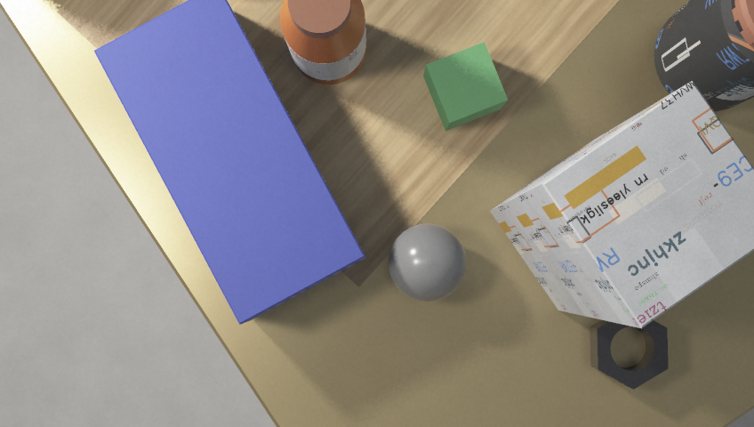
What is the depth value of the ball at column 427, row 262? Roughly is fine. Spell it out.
Five hundred seventy-three millimetres

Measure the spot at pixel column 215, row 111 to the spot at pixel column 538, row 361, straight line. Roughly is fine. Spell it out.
Two hundred twenty-eight millimetres

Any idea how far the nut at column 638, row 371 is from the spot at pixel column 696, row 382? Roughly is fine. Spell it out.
Forty-four millimetres

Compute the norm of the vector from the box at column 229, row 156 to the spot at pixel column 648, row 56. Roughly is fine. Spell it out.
Two hundred forty-eight millimetres

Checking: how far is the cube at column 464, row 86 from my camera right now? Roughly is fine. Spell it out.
Five hundred eighty-seven millimetres

